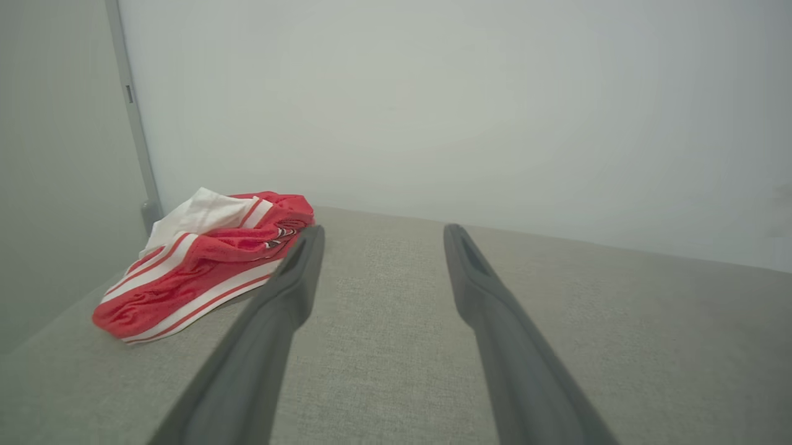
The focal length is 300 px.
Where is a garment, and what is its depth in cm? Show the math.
Location: (221, 240)
Edge pixels: (165, 217), (229, 299)
Span in pixels = sqrt((229 - 165)^2 + (299 - 217)^2) = 104 px
Real span ≈ 10.3 cm
Depth = focal length * real span / span in pixels = 300 * 10.3 / 104 = 29.7 cm
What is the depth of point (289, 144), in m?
0.659
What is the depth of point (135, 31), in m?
0.600
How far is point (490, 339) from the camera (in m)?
0.068
